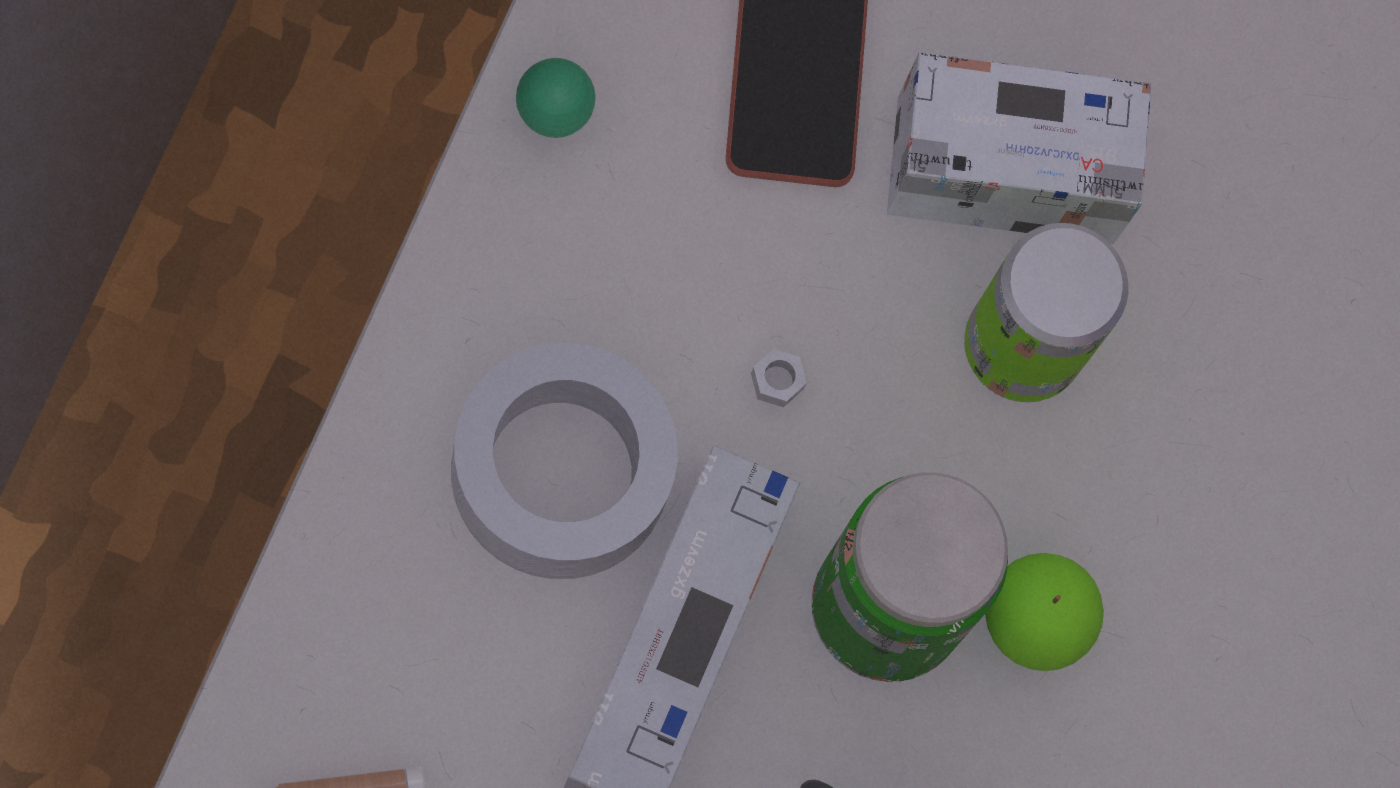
Input: The box at (1018, 146) — depth? Give it in metres.
Output: About 2.0 metres from the camera.
Input: What's the camera's distance to the nut at (782, 362)? Give it in metres.
Output: It's roughly 2.1 metres from the lens.
Input: Judging from the image, how far is the nut at (782, 362) from the ball at (555, 97)? Give it in metres.
Output: Close to 0.2 metres.
Input: Distance of the surface at (450, 150) from the lens? Give it in metres.
Output: That's 2.1 metres.
Input: distance from camera to the ball at (555, 97)? Give it in metres.
Output: Roughly 2.0 metres.
Input: If I'm looking through this camera, how far away is the surface at (457, 494)? Give it in metres.
Output: The camera is 2.0 metres from the surface at (457, 494).
